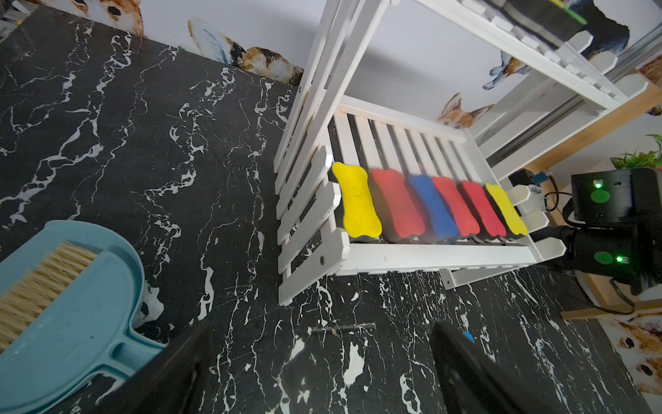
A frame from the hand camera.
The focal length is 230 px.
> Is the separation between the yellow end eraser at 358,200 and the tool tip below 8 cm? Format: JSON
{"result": false}
